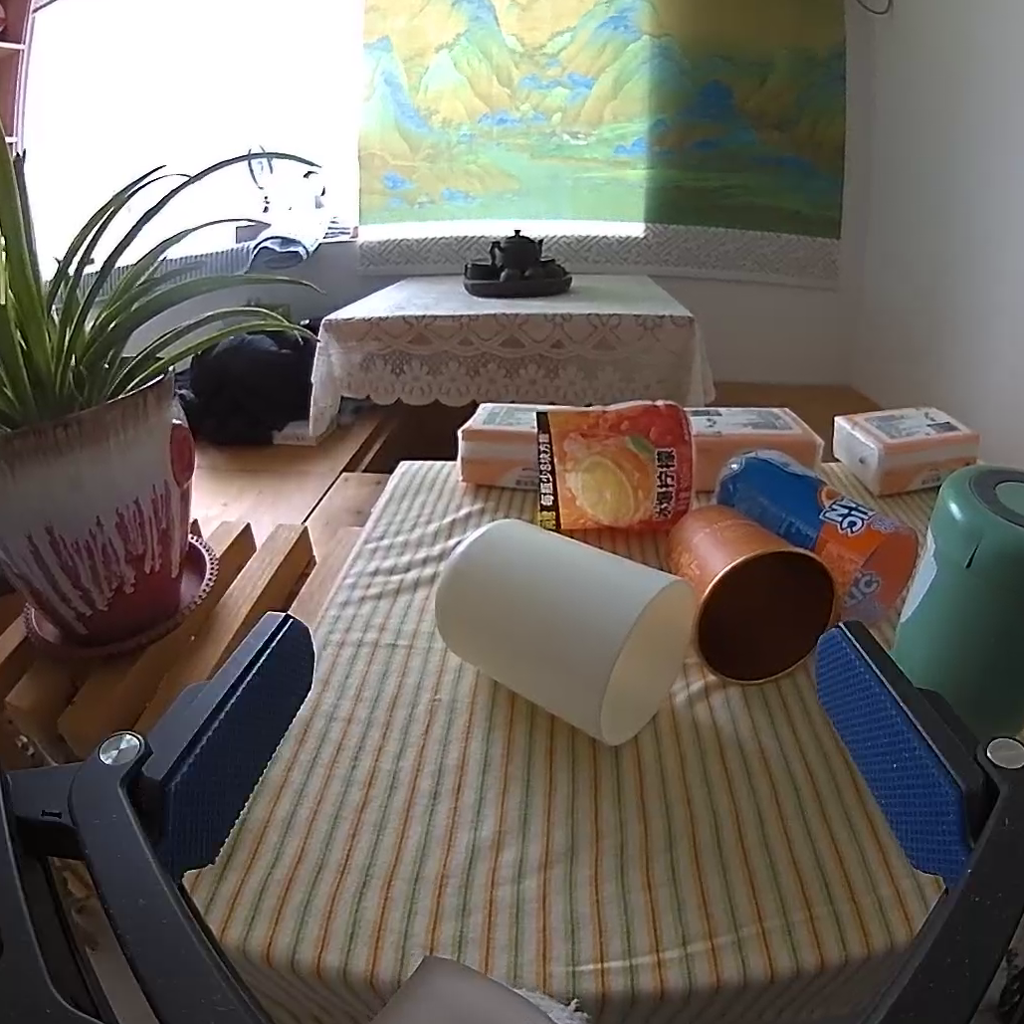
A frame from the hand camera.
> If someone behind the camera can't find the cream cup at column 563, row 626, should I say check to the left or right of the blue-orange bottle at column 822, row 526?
Left.
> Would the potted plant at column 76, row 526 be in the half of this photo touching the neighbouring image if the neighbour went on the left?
Yes.
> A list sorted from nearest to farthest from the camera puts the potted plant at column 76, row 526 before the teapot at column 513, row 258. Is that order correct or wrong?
Correct.
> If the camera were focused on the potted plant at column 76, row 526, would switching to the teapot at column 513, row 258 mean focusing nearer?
No.
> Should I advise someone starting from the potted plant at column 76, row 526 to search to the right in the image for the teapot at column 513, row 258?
Yes.
